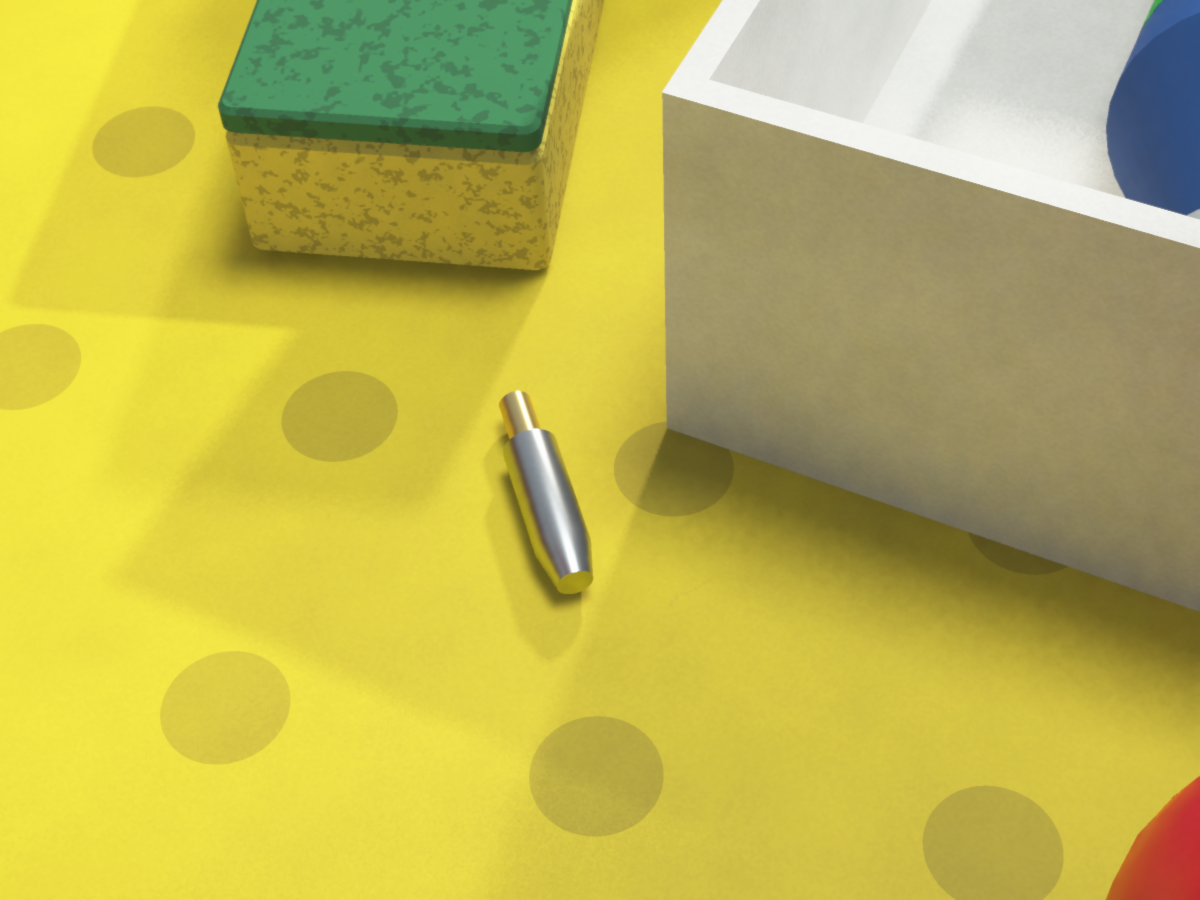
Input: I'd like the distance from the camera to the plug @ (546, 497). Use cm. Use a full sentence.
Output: Along the camera's viewing axis, the plug @ (546, 497) is 30.6 cm out.
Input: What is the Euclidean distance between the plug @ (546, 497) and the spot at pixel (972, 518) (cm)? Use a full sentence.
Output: The distance of the plug @ (546, 497) from the spot at pixel (972, 518) is about 6.8 cm.
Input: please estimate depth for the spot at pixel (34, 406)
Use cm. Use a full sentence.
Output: From the lens, the spot at pixel (34, 406) is about 33.3 cm away.
